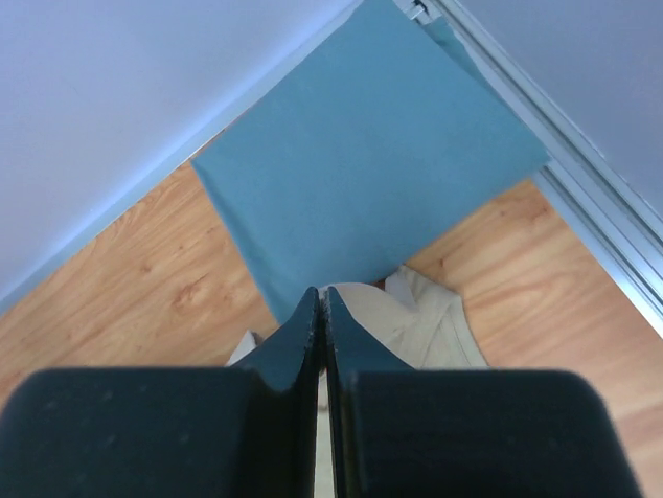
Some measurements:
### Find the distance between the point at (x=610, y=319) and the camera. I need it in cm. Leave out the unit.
30.9

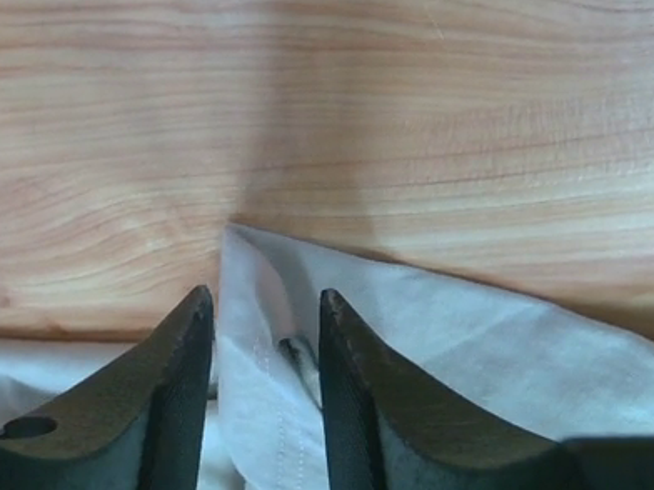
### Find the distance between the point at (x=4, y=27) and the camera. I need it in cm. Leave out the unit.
13.6

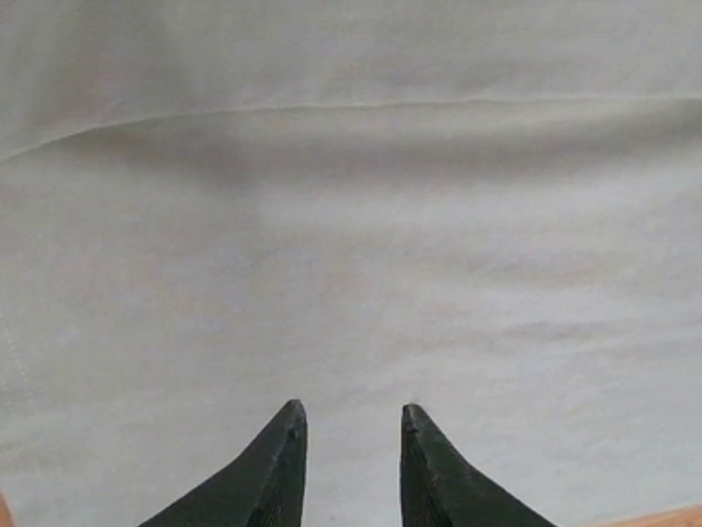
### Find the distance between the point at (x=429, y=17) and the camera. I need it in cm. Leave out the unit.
18.2

